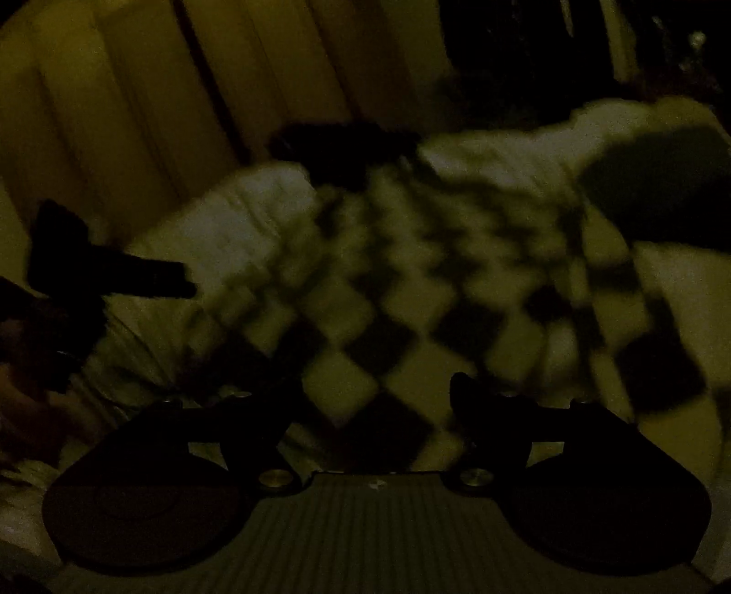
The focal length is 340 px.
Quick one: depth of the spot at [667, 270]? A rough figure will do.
I'd estimate 0.21 metres.
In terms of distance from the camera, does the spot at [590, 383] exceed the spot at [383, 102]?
no
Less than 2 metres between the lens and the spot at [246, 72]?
yes
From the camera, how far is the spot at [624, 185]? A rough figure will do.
0.29 metres.
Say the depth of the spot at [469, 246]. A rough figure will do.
The camera is 0.34 metres from the spot at [469, 246].
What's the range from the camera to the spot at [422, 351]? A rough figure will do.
Maybe 0.26 metres.
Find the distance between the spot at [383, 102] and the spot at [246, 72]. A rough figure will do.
The distance is about 0.94 metres.
